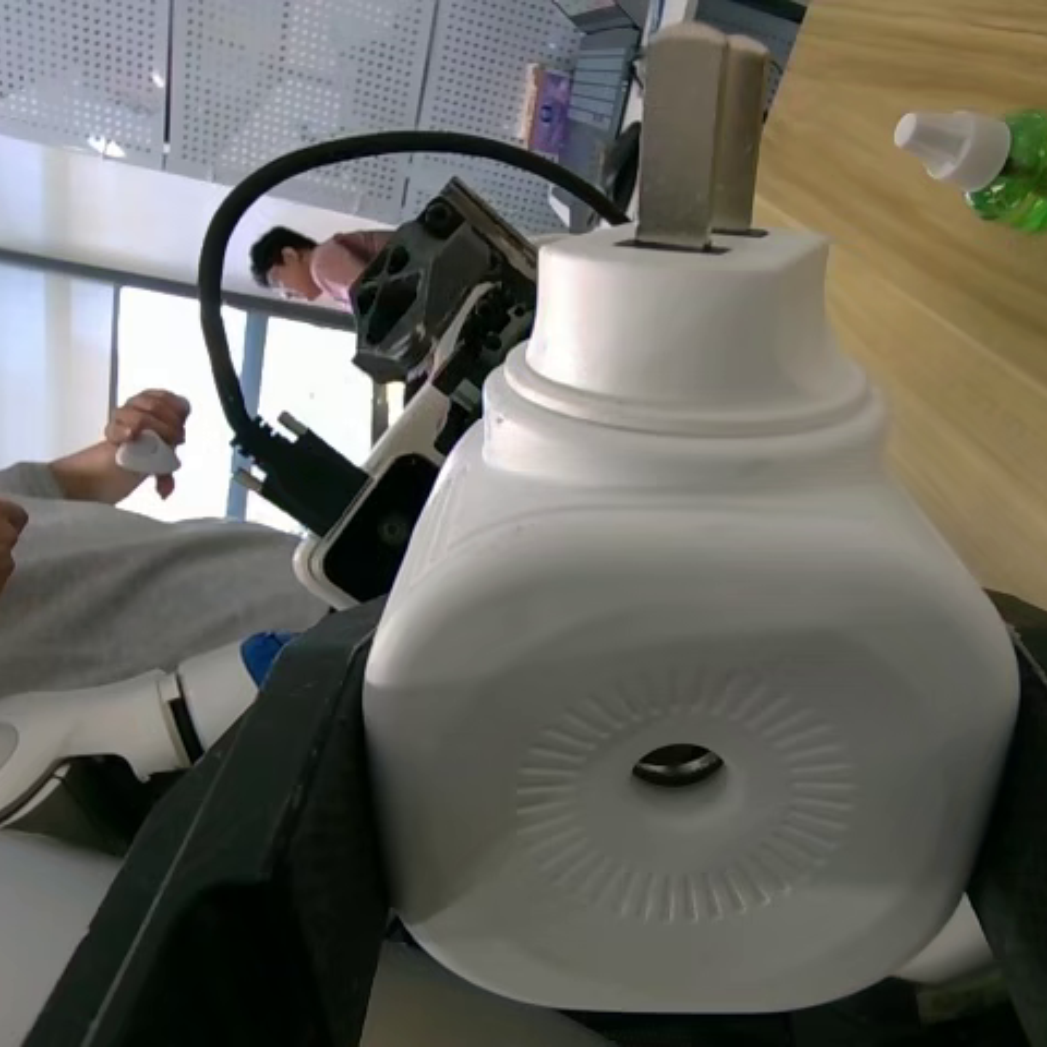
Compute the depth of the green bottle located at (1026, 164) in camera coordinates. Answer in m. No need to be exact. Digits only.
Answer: 0.33
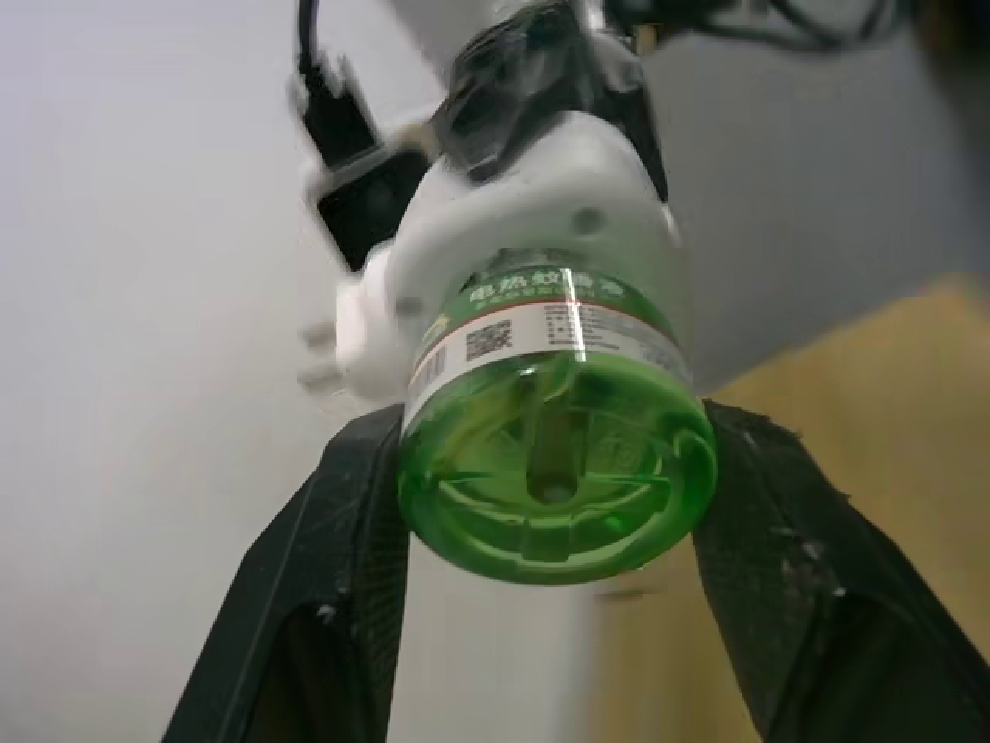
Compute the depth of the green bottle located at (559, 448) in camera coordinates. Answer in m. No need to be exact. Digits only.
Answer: 0.08
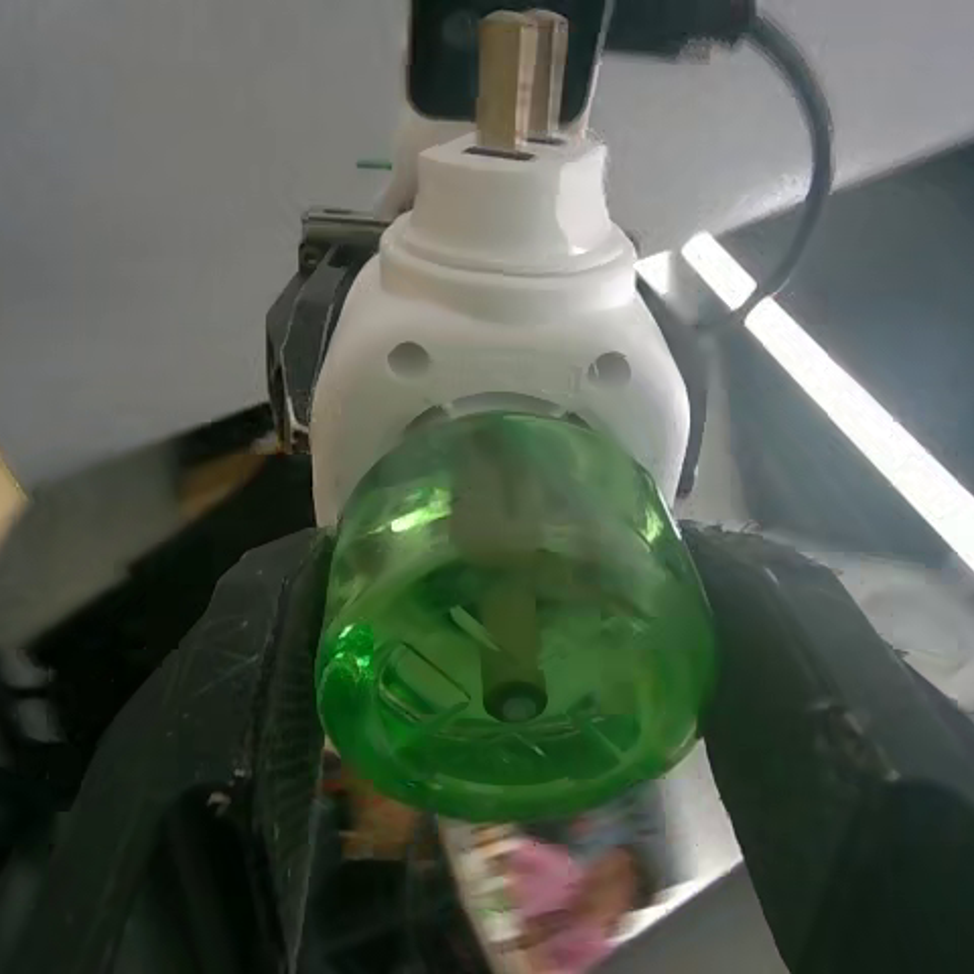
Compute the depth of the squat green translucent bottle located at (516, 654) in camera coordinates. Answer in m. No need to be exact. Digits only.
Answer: 0.08
